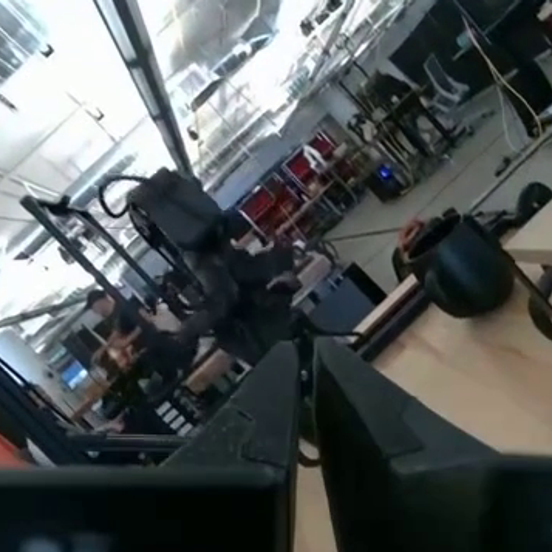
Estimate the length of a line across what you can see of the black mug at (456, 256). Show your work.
True size ~ 12.6 cm
Edges: (439, 222), (485, 313)
Size in pixels = sqrt((485 - 439)**2 + (313 - 222)**2) = 102 px
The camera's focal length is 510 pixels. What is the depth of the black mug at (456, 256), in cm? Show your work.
Distance = focal length * true size / size in pixels = 510 * 12.6 / 102 = 63.0 cm
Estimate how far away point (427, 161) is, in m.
4.948
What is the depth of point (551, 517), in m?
0.037
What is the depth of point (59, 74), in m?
3.478
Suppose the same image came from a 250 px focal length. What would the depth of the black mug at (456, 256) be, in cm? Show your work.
Distance = focal length * true size / size in pixels = 250 * 12.6 / 102 = 30.9 cm
